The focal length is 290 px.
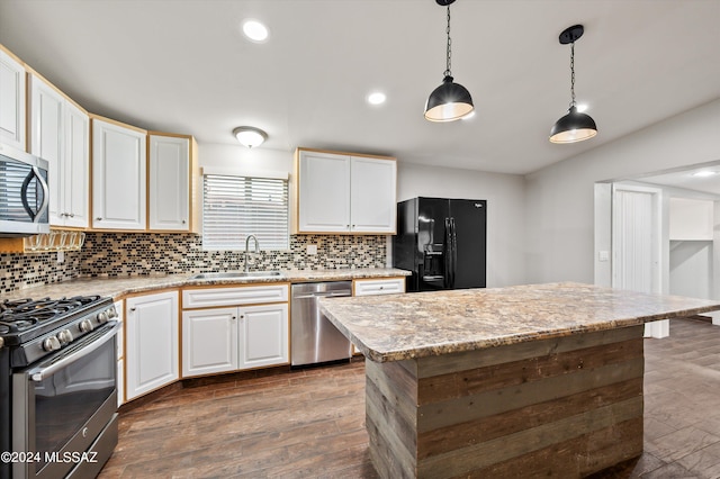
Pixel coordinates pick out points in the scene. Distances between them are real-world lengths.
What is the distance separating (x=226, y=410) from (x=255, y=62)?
8.45 ft

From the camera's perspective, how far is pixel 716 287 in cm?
475

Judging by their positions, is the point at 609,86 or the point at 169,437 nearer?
the point at 169,437

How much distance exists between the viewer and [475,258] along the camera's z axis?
348cm

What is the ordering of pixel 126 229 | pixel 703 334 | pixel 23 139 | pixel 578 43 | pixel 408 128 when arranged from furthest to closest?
pixel 703 334
pixel 408 128
pixel 126 229
pixel 578 43
pixel 23 139

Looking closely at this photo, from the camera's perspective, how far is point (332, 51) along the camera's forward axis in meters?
2.03

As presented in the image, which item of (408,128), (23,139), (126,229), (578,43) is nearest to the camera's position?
(23,139)

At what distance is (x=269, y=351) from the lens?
2.78 metres

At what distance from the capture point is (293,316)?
2.86 meters

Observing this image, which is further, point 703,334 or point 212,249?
point 703,334

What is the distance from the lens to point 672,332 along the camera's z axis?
416cm

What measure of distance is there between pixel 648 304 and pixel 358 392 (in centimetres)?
204

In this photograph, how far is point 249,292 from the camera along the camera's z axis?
2713 mm

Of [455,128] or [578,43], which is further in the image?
[455,128]

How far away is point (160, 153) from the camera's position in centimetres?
274

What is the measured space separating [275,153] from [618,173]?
4083 mm

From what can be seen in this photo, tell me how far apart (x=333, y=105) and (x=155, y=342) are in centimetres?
247

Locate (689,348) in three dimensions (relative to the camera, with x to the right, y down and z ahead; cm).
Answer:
(396, 131, 355)

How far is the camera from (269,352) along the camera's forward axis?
2.78m

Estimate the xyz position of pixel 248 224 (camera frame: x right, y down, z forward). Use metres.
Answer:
(-1.29, -0.18, 3.40)

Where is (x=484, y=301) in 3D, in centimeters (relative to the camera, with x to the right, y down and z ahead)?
(71, 36, 168)

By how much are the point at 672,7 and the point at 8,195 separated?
4.07 meters

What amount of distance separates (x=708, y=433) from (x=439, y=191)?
10.5ft
